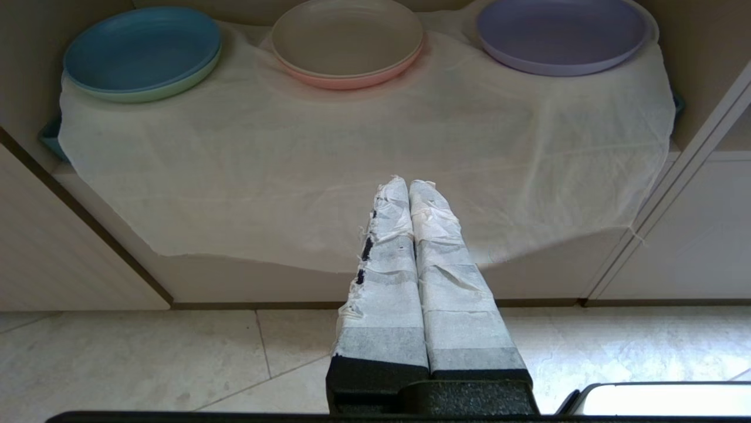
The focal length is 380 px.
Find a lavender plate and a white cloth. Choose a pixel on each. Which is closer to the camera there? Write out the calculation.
Lavender plate: at (551, 37), depth ≈ 49.1 cm
White cloth: at (238, 168), depth ≈ 44.1 cm
Depths: 44.1 < 49.1
Closer to the camera: white cloth
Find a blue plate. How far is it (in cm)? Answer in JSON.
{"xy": [149, 46], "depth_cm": 55.0}
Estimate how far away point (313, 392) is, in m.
0.699
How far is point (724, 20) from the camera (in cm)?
38.7
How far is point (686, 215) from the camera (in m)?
0.534
